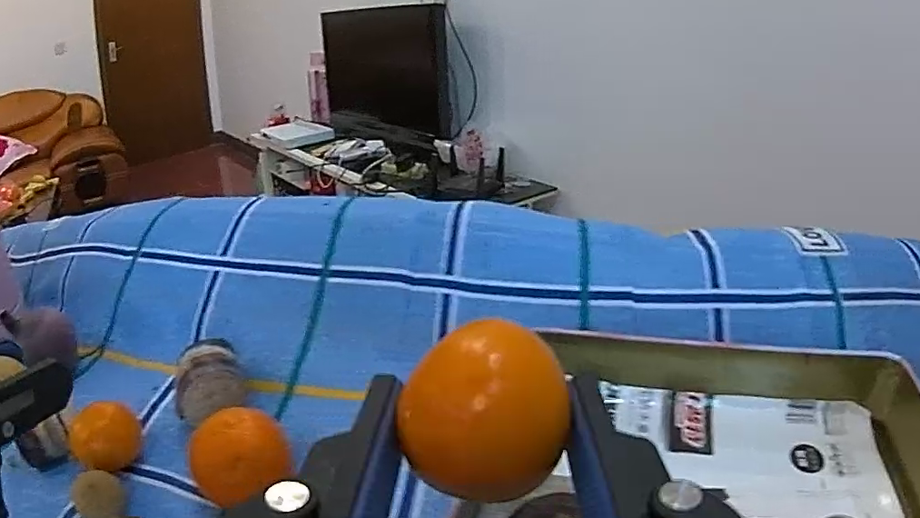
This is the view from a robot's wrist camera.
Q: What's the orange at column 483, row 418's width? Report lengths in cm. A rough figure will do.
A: 3 cm
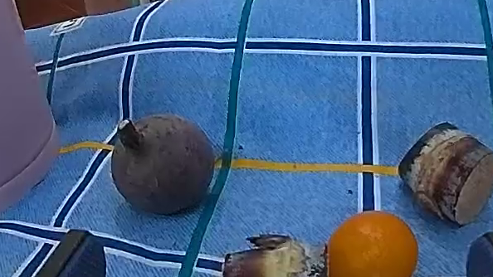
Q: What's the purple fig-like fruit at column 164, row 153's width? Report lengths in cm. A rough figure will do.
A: 5 cm
